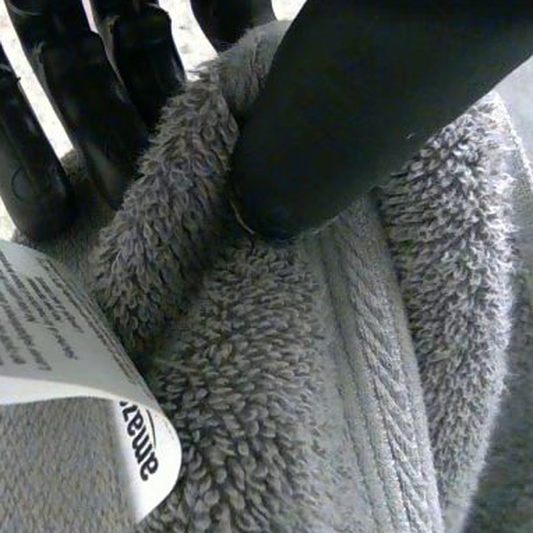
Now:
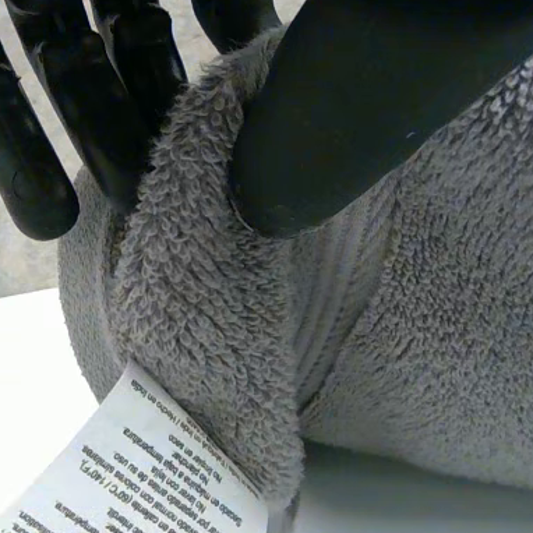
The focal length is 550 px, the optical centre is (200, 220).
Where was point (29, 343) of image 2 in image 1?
out of view
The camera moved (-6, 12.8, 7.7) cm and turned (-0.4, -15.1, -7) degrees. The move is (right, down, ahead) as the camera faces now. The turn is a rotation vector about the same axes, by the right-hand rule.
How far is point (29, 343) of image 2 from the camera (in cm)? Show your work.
In image 1: out of view, so can't triangulate
Depth ≈ 51.2 cm
